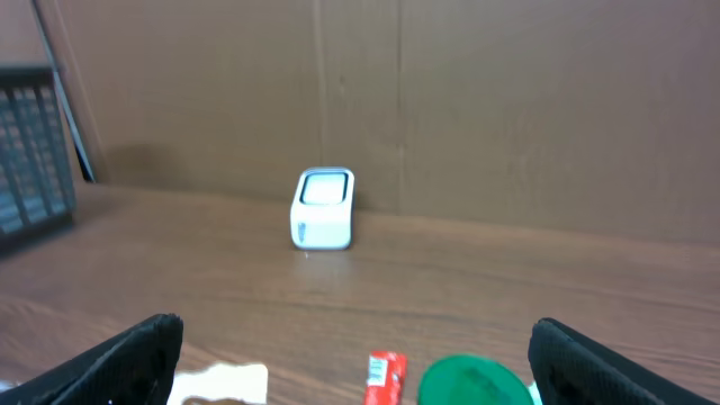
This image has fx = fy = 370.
Would you need to slide right to line up with the white barcode scanner?
A) Yes B) No
B
Determine the axial distance between the fingertips and the white barcode scanner.
A) 41.4 cm B) 29.1 cm C) 58.8 cm
A
